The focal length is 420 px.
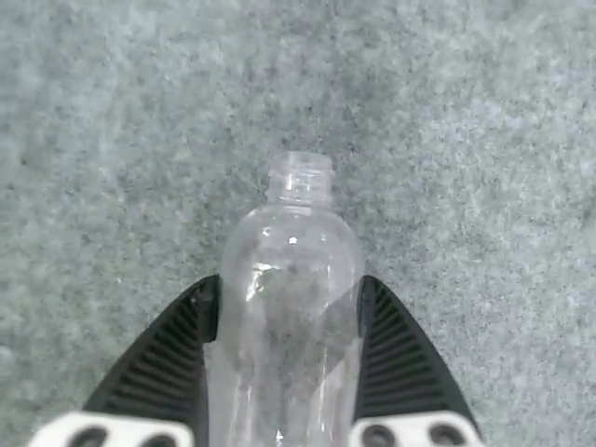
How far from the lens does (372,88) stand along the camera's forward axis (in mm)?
147

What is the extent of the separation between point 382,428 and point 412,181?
9.4 centimetres

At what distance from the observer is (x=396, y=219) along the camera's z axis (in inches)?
5.92

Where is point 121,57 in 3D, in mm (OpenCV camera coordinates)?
(-56, -51, 128)

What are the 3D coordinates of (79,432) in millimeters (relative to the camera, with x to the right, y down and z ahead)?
(-39, 36, 72)

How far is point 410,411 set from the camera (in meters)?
0.084

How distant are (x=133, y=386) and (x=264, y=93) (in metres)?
0.095

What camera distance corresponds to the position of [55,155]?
125 millimetres

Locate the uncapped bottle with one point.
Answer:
(291,270)

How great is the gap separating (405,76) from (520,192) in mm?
63

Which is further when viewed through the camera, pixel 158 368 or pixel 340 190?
pixel 340 190

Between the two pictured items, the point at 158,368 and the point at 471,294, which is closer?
the point at 158,368

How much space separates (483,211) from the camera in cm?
15.9

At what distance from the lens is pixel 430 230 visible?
0.154 m

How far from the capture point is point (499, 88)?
0.521 feet

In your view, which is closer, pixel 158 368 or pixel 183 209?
pixel 158 368

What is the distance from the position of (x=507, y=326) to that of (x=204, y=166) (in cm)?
12.7

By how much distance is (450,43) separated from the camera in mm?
154
